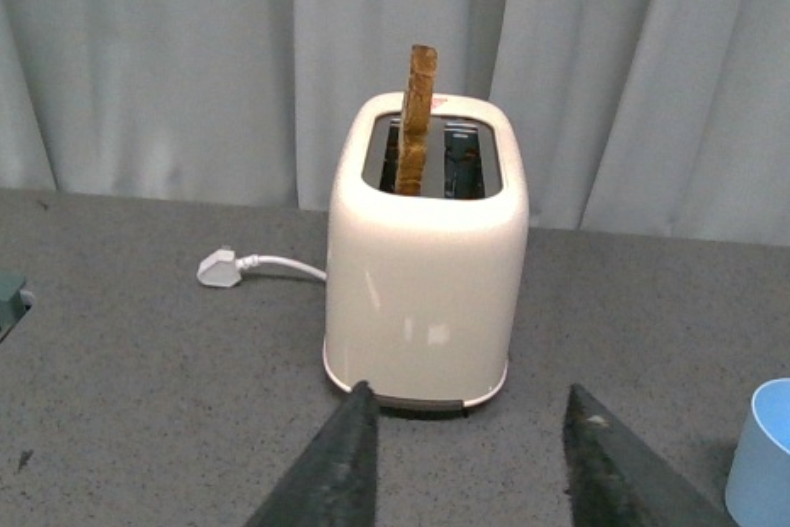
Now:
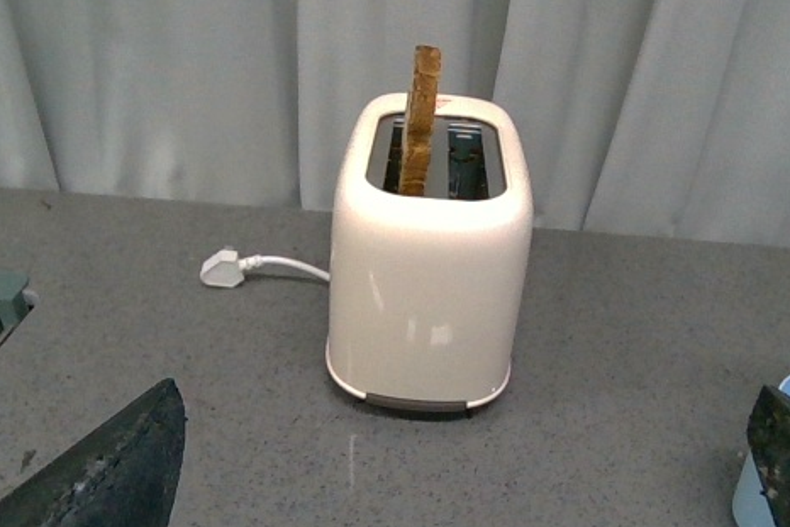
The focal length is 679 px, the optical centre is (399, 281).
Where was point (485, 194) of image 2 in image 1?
[481, 193]
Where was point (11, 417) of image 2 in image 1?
[8, 417]
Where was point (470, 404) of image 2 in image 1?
[467, 403]
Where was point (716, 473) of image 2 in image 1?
[712, 471]
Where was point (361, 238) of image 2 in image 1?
[358, 237]
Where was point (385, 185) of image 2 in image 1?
[382, 185]
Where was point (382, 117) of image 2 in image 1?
[378, 117]
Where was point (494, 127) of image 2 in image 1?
[490, 127]
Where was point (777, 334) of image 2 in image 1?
[773, 332]
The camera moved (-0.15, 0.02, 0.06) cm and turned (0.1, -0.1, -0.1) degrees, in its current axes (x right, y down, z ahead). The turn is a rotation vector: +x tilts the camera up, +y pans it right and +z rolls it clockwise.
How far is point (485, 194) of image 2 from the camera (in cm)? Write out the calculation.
Same point in image 1: (481, 193)
Lens distortion: small
Without the rotation = (481, 193) rotated by (-0.1, 0.1, 0.1) degrees = (482, 194)
Parallax in x = 482 - 485 = -3 px, too small to triangulate
Estimated depth: about 43.9 cm
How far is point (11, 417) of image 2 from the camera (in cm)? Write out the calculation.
Same point in image 1: (8, 417)
Lens distortion: small
Without the rotation = (8, 417) rotated by (-0.1, 0.1, 0.1) degrees = (9, 417)
Parallax in x = 9 - 11 = -2 px, too small to triangulate
Estimated depth: about 46.4 cm
